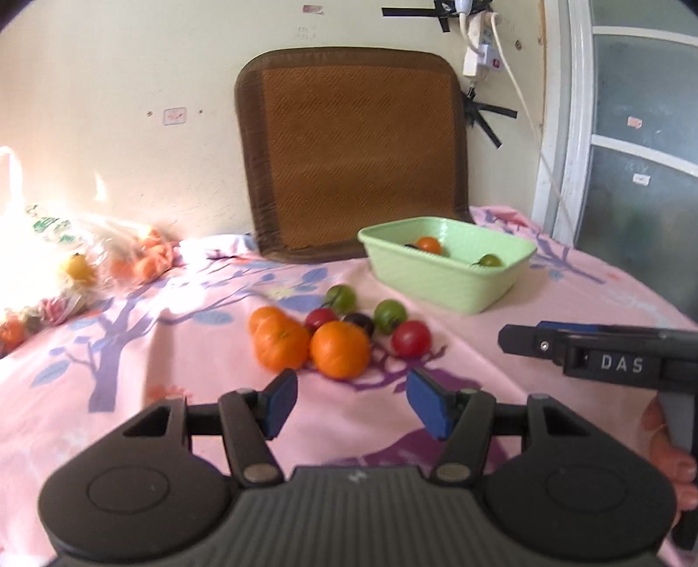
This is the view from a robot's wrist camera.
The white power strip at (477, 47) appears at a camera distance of 40.2 centimeters.
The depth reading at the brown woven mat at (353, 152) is 45.7 centimeters.
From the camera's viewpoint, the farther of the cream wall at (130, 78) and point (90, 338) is the cream wall at (130, 78).
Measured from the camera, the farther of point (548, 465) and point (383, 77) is point (383, 77).
